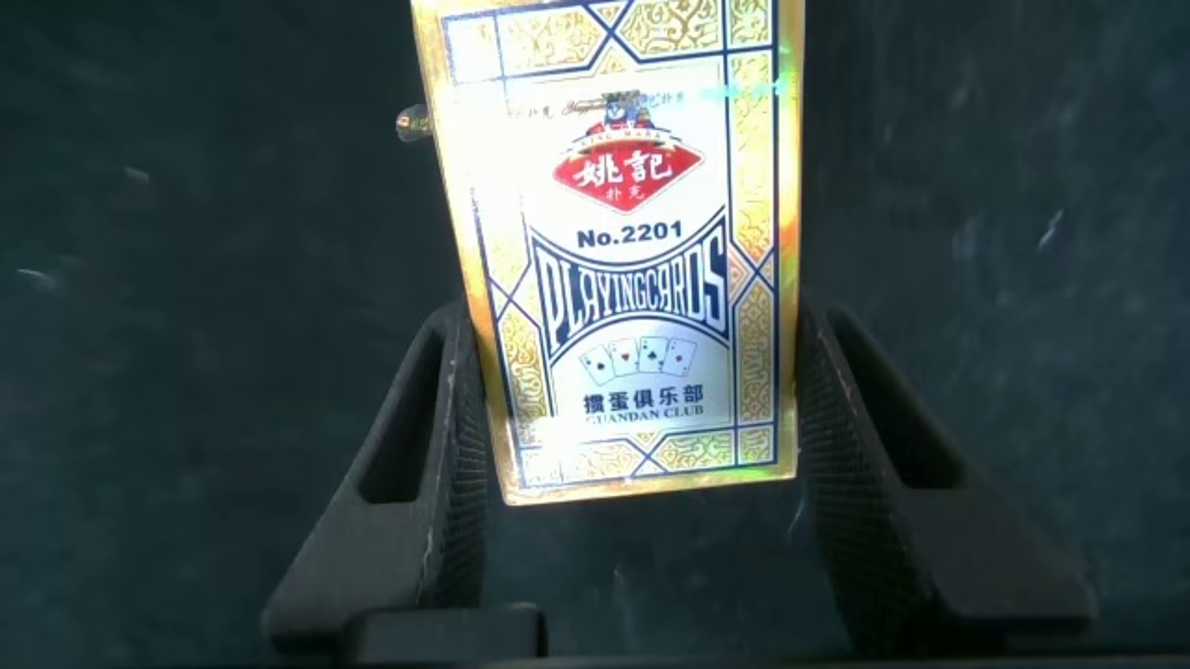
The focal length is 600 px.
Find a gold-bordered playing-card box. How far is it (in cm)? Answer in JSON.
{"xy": [618, 104], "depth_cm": 10.3}
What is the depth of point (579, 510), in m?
0.205
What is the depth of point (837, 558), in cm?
9.9
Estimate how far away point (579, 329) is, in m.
0.117
